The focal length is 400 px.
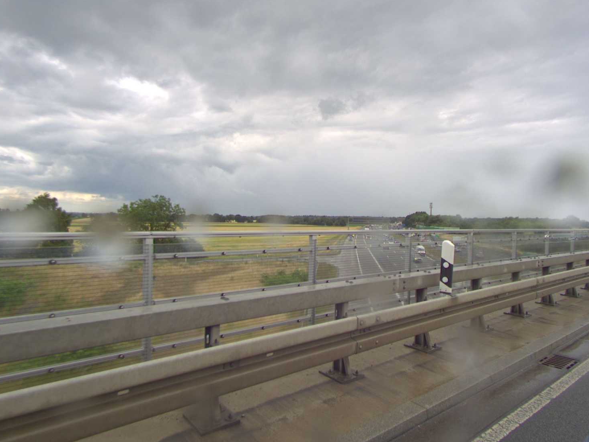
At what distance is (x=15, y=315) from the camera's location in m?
47.5

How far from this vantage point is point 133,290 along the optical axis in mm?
52189

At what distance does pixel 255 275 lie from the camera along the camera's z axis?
65846mm

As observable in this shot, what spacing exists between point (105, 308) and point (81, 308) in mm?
2583

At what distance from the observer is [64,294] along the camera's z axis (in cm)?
4887

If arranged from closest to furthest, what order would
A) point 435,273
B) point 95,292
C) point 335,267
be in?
point 435,273 < point 95,292 < point 335,267

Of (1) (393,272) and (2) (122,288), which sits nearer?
(1) (393,272)

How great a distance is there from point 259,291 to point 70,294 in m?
23.5

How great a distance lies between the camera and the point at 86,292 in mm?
50184

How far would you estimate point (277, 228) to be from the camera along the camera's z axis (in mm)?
4346

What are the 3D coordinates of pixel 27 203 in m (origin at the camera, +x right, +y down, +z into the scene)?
(-53.25, -3.29, 79.36)

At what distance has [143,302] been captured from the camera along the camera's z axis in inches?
1695

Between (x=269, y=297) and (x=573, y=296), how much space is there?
125 feet

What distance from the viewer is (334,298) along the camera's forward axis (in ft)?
148

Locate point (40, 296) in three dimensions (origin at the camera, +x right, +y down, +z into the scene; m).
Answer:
(-32.33, 9.24, 50.62)

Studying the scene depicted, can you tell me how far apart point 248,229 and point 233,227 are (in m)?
0.24

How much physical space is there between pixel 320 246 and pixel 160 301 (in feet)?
136

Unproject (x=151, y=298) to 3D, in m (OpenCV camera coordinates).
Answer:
(-16.11, 8.43, 44.94)

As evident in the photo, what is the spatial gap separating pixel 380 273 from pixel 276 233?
1957 mm

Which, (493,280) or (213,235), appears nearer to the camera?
(213,235)

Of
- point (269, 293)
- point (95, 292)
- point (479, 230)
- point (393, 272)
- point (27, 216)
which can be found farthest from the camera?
point (27, 216)

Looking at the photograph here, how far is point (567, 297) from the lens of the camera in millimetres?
7406
